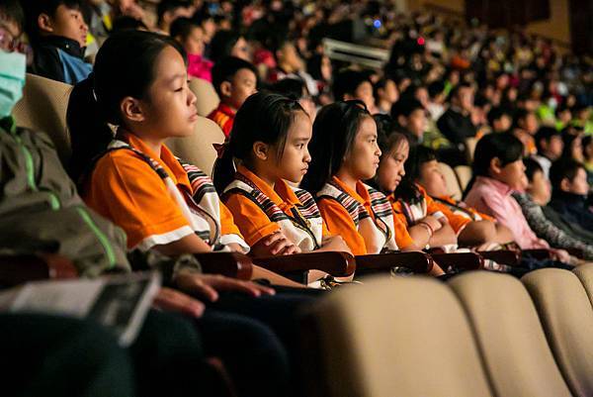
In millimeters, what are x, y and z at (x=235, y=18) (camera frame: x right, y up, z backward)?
(-541, 1601, -6961)

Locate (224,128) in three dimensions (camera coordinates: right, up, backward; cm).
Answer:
(-26, 26, -288)

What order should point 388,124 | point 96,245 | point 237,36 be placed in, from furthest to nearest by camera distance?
point 237,36, point 388,124, point 96,245

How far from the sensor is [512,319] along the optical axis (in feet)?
4.54

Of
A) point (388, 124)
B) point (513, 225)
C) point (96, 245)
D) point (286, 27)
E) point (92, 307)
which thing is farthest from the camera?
point (286, 27)

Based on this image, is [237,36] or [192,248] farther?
[237,36]

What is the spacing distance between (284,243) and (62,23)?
1.30m

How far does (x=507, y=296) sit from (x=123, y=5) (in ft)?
10.9

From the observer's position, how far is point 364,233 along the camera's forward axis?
229 centimetres

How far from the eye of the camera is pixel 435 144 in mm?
4793

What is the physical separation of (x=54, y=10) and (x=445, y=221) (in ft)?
5.09

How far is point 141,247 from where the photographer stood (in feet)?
4.60

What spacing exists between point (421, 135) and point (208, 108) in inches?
63.3

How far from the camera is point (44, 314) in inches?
31.7

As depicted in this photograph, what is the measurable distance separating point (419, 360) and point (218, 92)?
2265 millimetres

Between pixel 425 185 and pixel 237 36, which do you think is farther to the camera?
pixel 237 36

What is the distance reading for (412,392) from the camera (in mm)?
1031

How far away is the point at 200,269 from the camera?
130 cm

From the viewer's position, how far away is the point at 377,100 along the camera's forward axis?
477cm

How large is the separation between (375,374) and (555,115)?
7914mm

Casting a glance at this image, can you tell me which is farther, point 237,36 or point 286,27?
point 286,27

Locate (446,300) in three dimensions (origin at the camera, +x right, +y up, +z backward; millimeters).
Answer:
(227, -155, -1188)

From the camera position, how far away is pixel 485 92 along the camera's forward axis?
7.80 m
